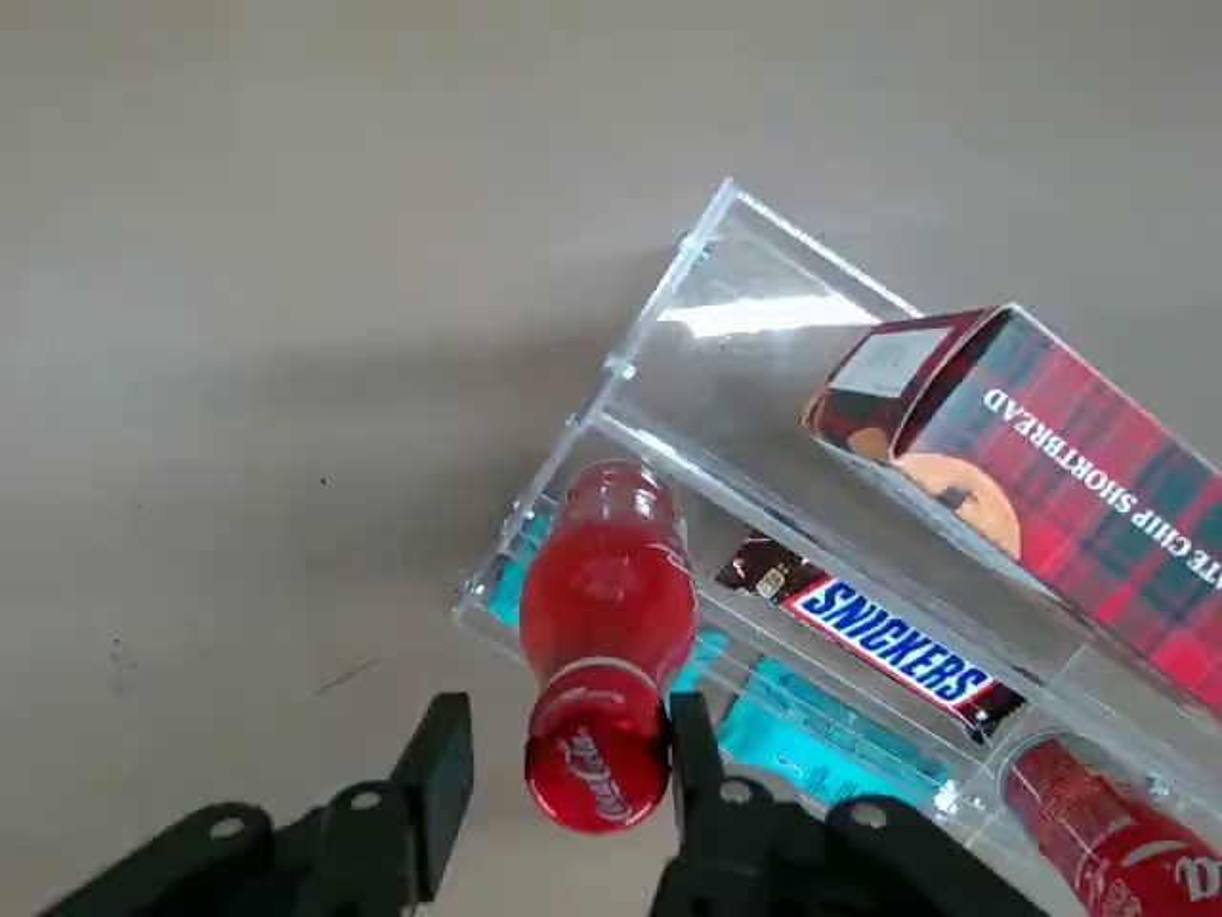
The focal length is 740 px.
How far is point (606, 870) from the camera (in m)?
0.438
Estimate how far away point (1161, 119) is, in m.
0.357
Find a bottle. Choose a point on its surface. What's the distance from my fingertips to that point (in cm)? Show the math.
Where the fingertips would meet: at (572, 720), depth ≈ 15.6 cm
Bottle: at (608, 593), depth ≈ 18.3 cm
Forward = object depth − fingertip depth = 18.3 − 15.6 = 2.7 cm
Right of the fingertips ≈ 0.7 cm
Down from the fingertips ≈ -2.2 cm
Total distance = √(forward² + right² + down²) = √(2.7² + 0.7² + (-2.2)²) = 3.6 cm
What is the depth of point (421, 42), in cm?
35.6
